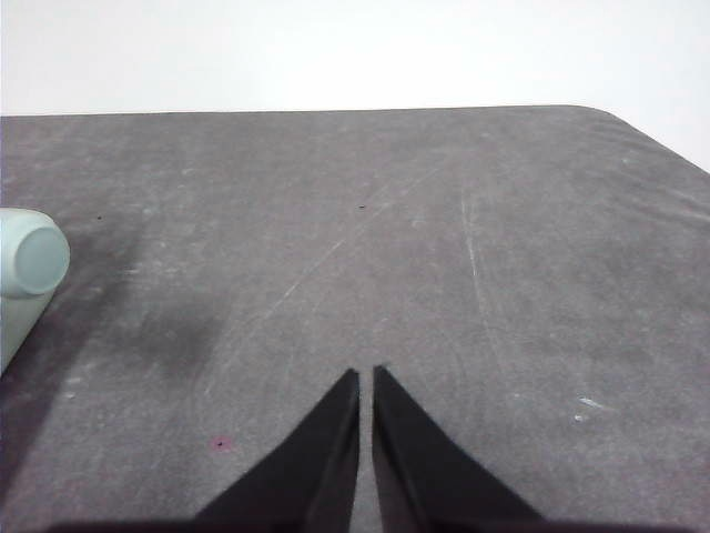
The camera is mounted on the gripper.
Prompt: the depth at pixel (x=622, y=295)? Use millimetres.
Response: 351 mm

Prompt: Depth reading at pixel (x=292, y=68)? Use millimetres.
Response: 651 mm

Prompt: Identify the one closer to the camera: pixel (x=479, y=416) or pixel (x=691, y=168).
Response: pixel (x=479, y=416)

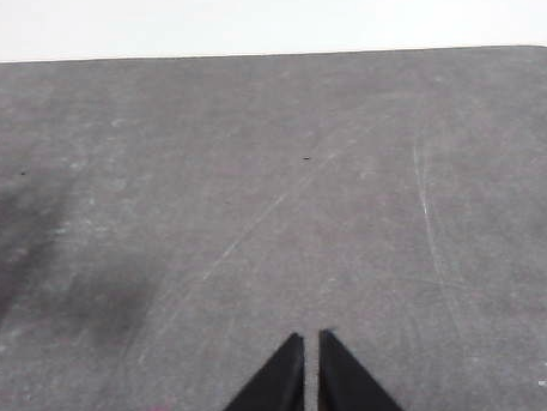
Prompt: the depth at pixel (x=541, y=380)? Use millimetres.
Response: 253 mm

Prompt: Depth reading at pixel (x=511, y=400)? Use millimetres.
Response: 244 mm

Prompt: Identify the one closer to the camera: pixel (x=200, y=264) or pixel (x=183, y=326).
Response: pixel (x=183, y=326)

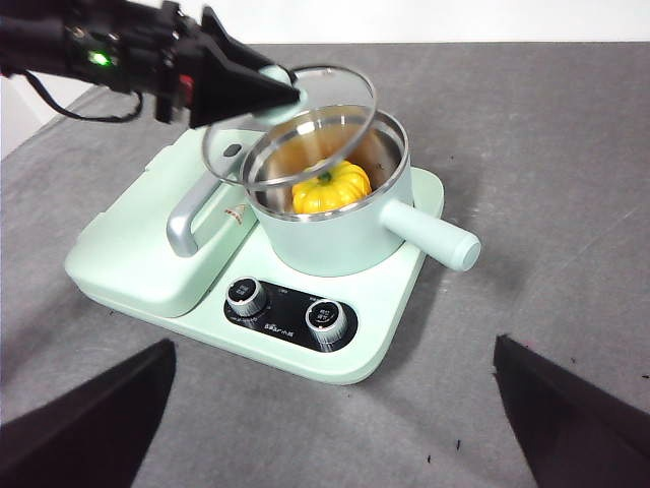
Prompt: the depth at pixel (x=502, y=276)? Use millimetres.
Response: 457 mm

Prompt: Depth reading at pixel (x=75, y=311)? Use millimetres.
Response: 554 mm

Prompt: Identify the one closer to the camera: pixel (x=72, y=456) or pixel (x=400, y=434).
Response: pixel (x=72, y=456)

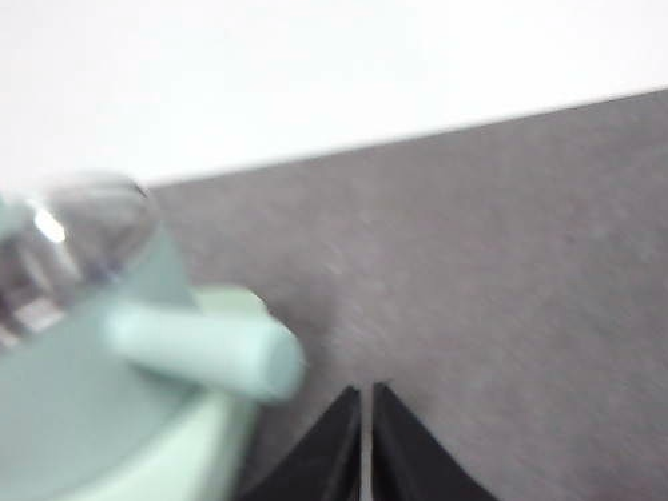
Prompt: the depth at pixel (x=401, y=281)? Use millimetres.
Response: 461 mm

Prompt: Depth reading at pixel (x=579, y=478)? Use millimetres.
Response: 279 mm

Prompt: Identify the one closer to the camera: pixel (x=135, y=223) or pixel (x=130, y=116).
Response: pixel (x=135, y=223)

